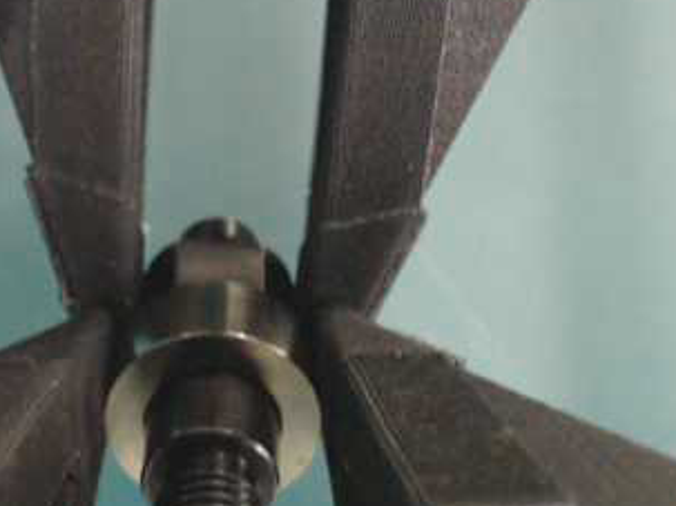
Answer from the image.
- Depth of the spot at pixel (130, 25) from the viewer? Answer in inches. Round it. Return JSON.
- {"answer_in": 5}
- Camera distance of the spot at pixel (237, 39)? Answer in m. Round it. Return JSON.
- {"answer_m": 0.26}
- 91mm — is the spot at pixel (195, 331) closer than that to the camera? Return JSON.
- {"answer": false}
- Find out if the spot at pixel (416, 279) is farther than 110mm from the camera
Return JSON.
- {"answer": true}
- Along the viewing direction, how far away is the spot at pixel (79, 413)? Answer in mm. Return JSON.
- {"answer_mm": 136}
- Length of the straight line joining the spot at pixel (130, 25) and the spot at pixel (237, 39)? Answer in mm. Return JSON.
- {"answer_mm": 131}
